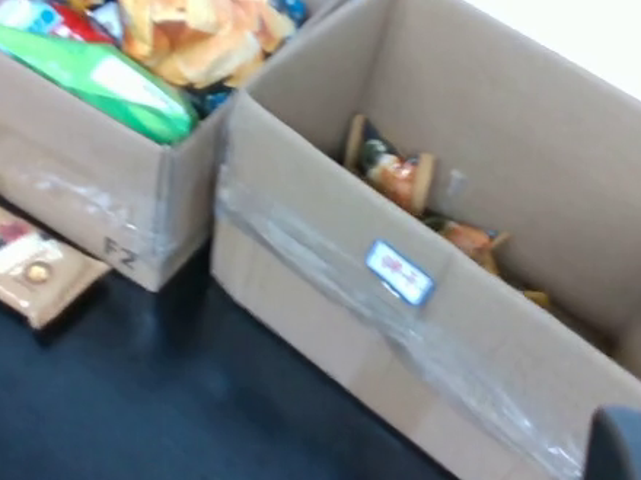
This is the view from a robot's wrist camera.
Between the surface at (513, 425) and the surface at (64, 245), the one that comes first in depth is the surface at (513, 425).
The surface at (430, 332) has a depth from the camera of 47 cm.
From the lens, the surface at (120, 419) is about 53 cm away.
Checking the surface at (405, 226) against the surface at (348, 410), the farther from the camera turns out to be the surface at (348, 410).
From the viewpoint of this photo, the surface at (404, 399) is 54 cm away.
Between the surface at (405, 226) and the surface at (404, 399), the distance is 15 cm.
